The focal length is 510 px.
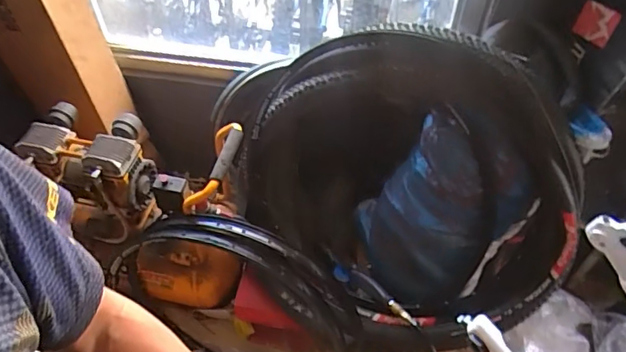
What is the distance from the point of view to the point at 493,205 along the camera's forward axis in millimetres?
1058

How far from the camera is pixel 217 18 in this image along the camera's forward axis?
6.326 feet

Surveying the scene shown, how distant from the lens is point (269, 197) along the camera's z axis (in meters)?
1.19

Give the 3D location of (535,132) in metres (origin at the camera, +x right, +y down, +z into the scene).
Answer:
(0.412, -0.080, 0.949)

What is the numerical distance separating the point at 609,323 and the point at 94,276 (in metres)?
1.35

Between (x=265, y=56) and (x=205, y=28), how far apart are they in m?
0.71

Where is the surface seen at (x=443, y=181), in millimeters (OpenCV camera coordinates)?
(272, 13, 1062)

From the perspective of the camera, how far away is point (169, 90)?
4.585 feet

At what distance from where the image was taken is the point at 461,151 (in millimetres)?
1021

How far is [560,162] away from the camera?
0.97 metres

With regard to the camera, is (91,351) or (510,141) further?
(510,141)

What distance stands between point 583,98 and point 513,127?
184 millimetres

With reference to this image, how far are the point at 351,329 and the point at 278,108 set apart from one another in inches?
20.89

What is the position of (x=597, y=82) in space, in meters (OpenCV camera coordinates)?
(0.553, -0.181, 0.995)

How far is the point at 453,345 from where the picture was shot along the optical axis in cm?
107.0

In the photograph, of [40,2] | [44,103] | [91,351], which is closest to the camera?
[91,351]

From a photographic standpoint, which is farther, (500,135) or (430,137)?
(430,137)

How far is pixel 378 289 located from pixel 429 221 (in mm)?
204

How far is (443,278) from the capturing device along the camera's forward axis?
3.720 feet

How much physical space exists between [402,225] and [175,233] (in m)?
0.51

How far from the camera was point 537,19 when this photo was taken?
1031 mm

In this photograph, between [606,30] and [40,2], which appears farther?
[40,2]

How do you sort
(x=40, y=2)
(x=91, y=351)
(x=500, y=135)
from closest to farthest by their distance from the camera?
(x=91, y=351), (x=500, y=135), (x=40, y=2)
